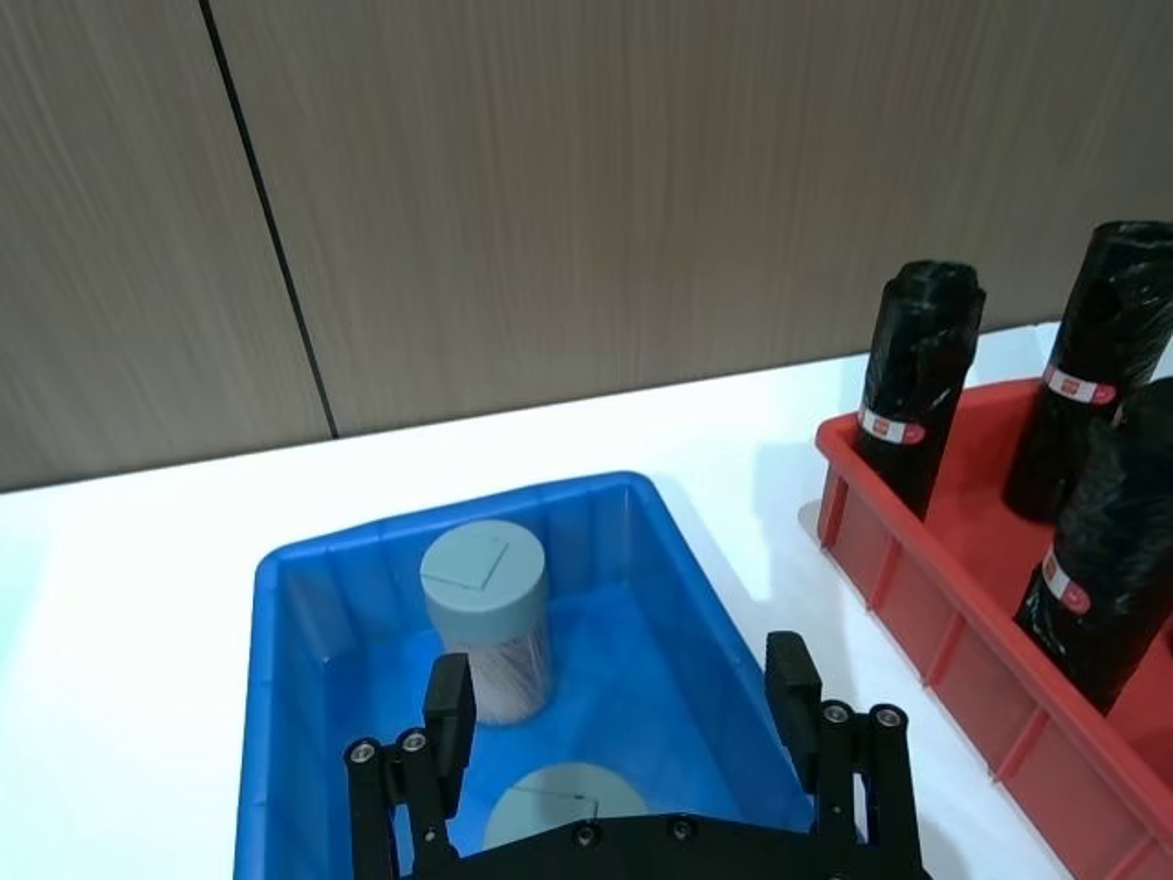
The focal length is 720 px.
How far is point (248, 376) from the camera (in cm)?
45.7
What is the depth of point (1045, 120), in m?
0.497
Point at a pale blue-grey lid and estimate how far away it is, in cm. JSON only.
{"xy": [482, 572], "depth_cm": 27.5}
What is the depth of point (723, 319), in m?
0.525
